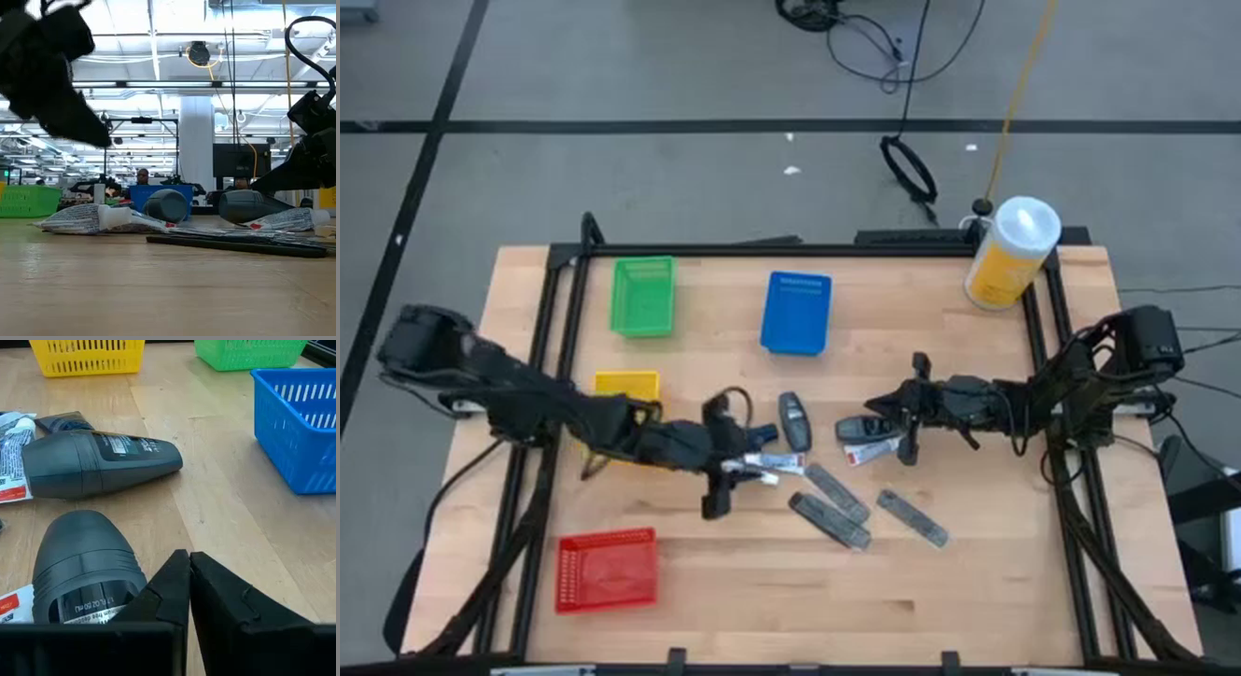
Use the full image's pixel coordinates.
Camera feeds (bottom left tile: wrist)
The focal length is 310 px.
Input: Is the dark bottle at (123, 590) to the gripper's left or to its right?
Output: Left
